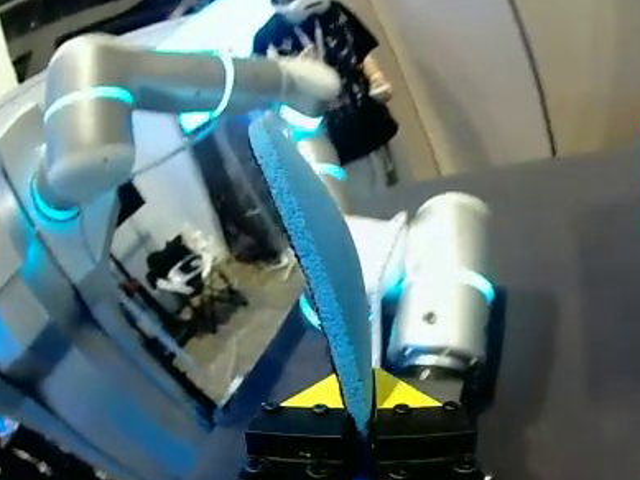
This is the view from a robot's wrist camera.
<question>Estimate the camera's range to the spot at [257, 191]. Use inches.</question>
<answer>Roughly 97.0in from the viewpoint.</answer>
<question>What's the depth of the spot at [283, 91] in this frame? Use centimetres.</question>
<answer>That's 54.2cm.</answer>
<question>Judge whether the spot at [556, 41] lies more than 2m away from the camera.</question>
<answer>No.</answer>
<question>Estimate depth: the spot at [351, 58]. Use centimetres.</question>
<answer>Somewhere near 123.6cm.</answer>
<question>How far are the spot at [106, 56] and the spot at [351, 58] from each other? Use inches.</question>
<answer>That's roughly 43.6in.</answer>
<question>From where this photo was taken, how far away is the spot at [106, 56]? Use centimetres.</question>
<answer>32.1cm or so.</answer>
